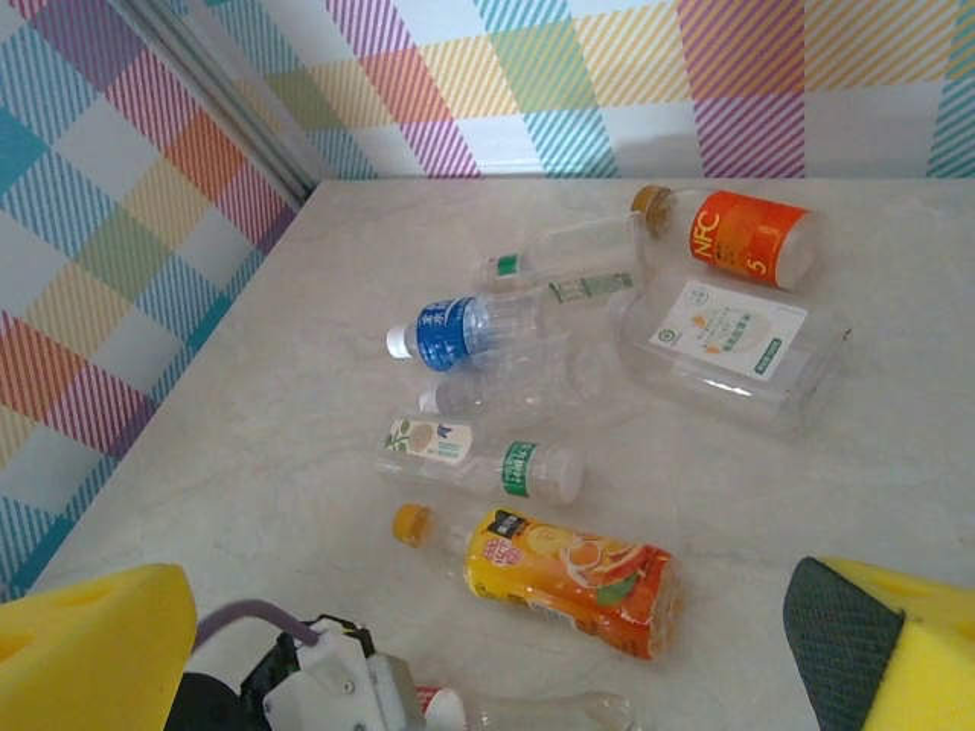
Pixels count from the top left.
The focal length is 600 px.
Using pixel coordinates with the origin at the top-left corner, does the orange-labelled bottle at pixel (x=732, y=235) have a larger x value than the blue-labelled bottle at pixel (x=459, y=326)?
Yes
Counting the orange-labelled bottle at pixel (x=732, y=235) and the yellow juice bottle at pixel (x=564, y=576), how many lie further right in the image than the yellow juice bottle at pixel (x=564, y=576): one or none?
One
